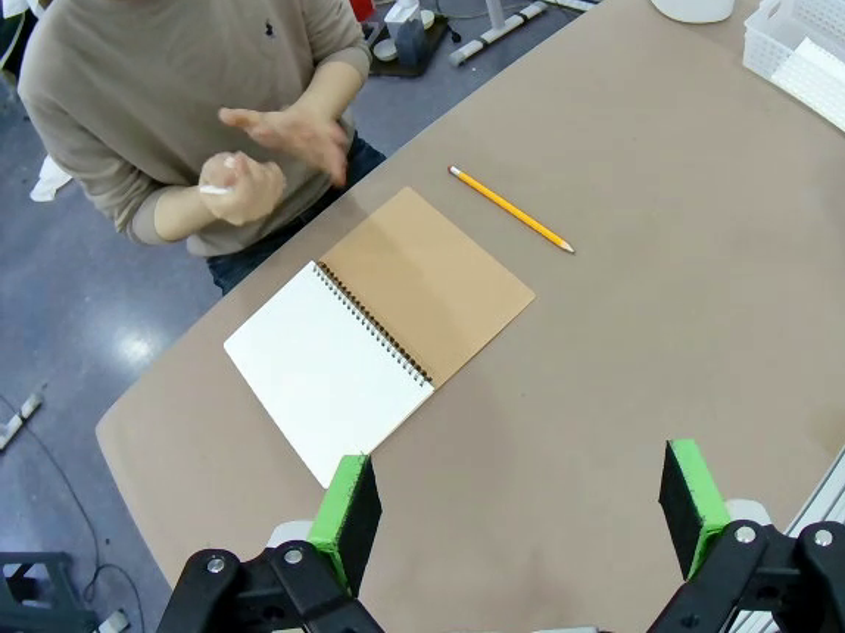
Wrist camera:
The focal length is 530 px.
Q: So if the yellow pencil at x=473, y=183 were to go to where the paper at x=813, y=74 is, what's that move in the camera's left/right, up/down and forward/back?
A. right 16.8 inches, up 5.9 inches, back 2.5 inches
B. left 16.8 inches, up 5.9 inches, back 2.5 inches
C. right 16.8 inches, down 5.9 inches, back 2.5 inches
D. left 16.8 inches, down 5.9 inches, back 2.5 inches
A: A
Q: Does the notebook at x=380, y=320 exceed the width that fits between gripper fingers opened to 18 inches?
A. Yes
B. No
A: B
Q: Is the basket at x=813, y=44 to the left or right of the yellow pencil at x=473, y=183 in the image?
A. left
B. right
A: B
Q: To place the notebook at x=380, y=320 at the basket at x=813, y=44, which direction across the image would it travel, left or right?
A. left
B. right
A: B
